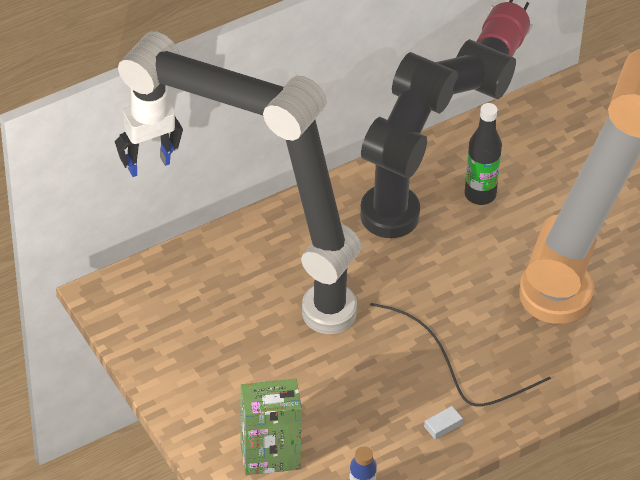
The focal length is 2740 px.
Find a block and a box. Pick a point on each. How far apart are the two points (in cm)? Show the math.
Block: pixel (443, 422), depth ~ 474.0 cm
Box: pixel (271, 426), depth ~ 458.4 cm
Gap in the image plane ~ 29.5 cm
Depth gap = 474.0 - 458.4 = 15.6 cm
Total distance = sqrt(gap in the image plane**2 + depth gap**2) = sqrt(29.5**2 + 15.6**2) = 33.4 cm
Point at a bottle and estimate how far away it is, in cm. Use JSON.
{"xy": [363, 465], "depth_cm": 458.3}
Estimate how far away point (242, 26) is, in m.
4.929
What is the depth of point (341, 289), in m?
4.825
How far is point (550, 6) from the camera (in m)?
5.391
